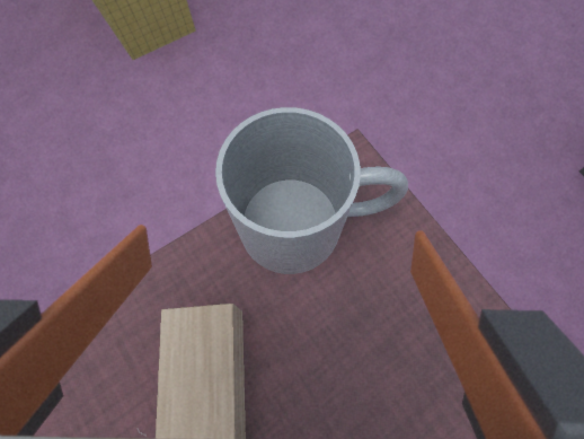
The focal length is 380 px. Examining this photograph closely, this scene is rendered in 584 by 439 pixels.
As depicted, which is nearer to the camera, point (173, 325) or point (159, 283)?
point (173, 325)

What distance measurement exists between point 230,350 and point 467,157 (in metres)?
1.30

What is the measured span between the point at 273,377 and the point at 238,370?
0.109 ft

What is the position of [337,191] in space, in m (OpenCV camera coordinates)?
(0.031, -0.019, 0.256)

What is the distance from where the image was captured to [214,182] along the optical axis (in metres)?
1.27

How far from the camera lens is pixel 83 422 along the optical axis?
0.24m

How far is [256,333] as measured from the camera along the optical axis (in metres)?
0.26

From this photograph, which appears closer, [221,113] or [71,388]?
[71,388]

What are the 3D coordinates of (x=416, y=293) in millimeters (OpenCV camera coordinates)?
(89, 53, 268)

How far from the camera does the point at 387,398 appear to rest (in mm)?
246

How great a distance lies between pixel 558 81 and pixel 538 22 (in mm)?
305

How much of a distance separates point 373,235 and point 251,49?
136.7 cm

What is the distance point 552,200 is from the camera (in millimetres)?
1249

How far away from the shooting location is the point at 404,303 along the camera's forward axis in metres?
0.27

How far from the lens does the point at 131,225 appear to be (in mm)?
1228

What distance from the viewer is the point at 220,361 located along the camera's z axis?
0.696 feet

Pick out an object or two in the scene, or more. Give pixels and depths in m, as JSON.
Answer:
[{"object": "mug", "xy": [295, 186], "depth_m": 0.291}, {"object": "block", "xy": [201, 374], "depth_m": 0.210}]
